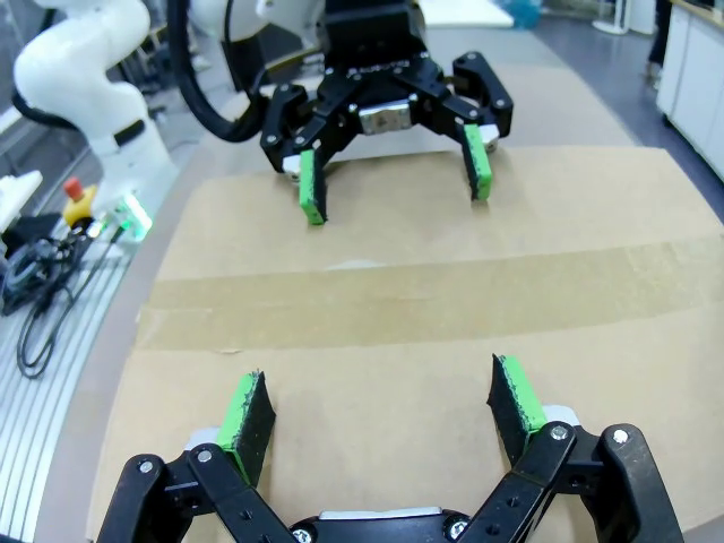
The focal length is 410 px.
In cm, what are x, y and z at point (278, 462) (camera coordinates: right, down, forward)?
(-2.9, 6.3, 13.1)

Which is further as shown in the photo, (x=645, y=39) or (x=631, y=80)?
(x=645, y=39)

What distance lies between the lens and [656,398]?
0.12 m

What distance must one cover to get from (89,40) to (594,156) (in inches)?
23.74

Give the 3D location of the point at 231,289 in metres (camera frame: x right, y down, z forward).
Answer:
(-0.063, 0.004, 0.190)

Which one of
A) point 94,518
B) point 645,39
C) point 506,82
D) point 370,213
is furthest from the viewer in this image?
point 645,39

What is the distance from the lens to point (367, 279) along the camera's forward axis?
0.632 ft

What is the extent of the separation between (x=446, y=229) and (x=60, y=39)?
1.811ft

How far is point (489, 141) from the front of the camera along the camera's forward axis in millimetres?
211

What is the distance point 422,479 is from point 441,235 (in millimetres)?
123

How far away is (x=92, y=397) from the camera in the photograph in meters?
0.29

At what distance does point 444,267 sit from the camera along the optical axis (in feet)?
0.63

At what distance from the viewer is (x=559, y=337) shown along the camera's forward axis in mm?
154

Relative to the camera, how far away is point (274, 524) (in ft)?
0.23

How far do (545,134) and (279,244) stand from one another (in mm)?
394

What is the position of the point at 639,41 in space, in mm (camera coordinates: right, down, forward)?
(2953, -2556, 3105)

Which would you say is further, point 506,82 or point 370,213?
point 506,82

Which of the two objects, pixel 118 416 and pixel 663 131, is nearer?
pixel 118 416

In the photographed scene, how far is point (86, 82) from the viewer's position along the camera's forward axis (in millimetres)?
417

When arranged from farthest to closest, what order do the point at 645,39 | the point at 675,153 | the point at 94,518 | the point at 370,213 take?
the point at 645,39, the point at 675,153, the point at 370,213, the point at 94,518

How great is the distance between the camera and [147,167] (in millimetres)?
575

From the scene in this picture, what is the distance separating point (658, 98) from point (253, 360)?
9.698 ft

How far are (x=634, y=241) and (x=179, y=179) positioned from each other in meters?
0.50
